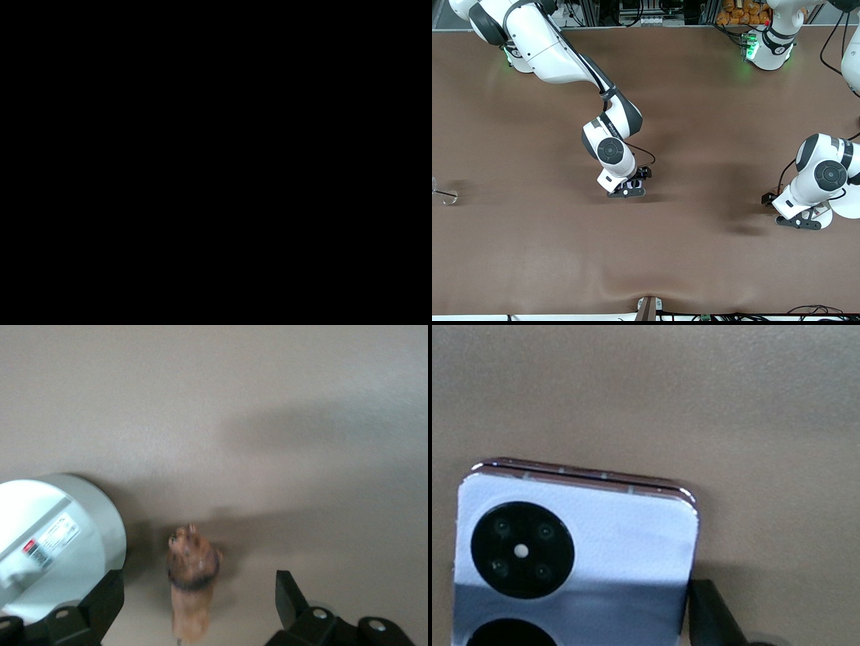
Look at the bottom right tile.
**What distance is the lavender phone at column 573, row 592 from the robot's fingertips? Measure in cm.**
Distance is 2.6 cm.

